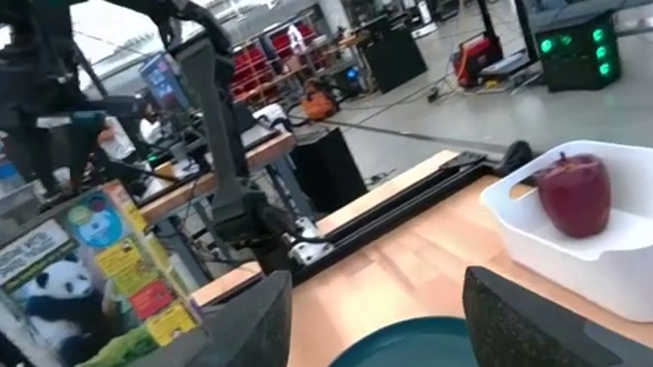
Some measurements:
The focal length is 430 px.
Operator: Would a 0.6 meters advance of the TCP along its approach vector fall short of the red fruit? (yes/no)
Robot: No.
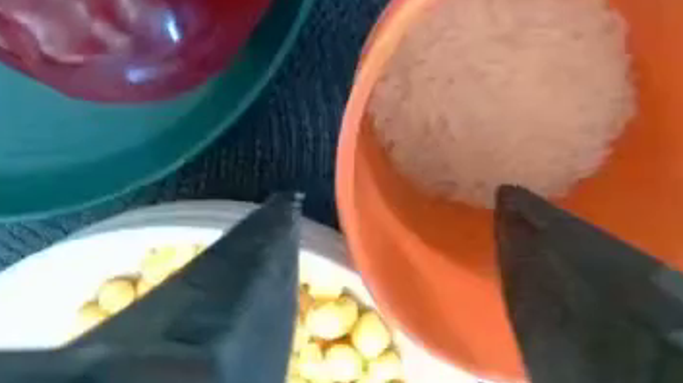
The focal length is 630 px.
Operator: Would a 0.031 meters advance of the TCP along its approach vector fall short of the small orange cup @ (622, 107)? (yes/no)
Robot: Yes.
